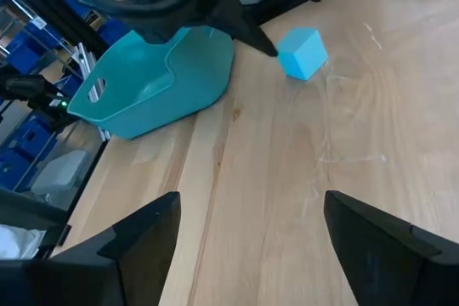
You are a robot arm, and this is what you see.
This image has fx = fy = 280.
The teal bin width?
Roughly 0.22 metres.

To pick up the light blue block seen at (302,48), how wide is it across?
Roughly 0.04 metres.

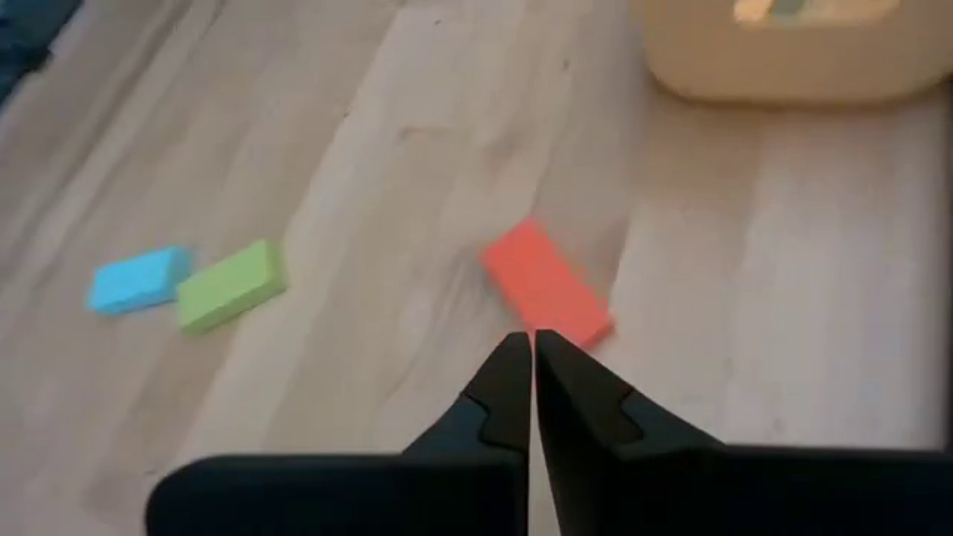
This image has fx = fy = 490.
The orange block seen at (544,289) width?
Roughly 0.03 metres.

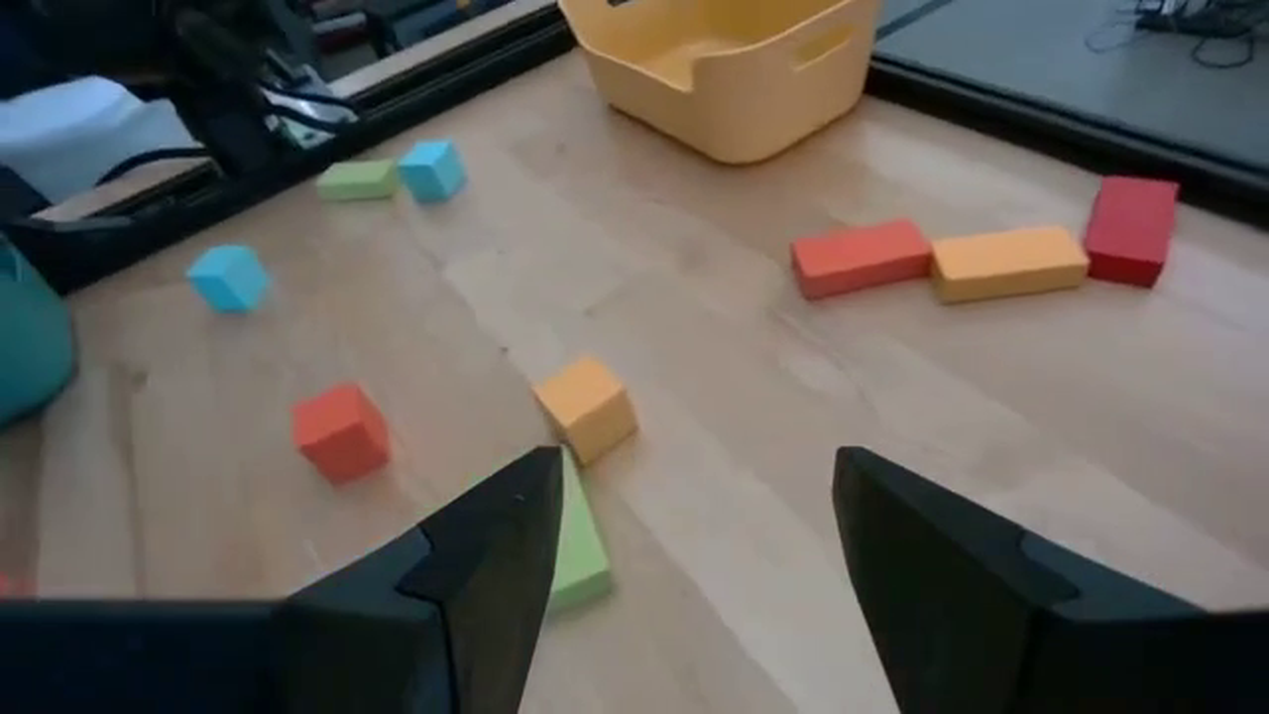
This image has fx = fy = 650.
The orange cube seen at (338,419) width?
Roughly 0.04 metres.

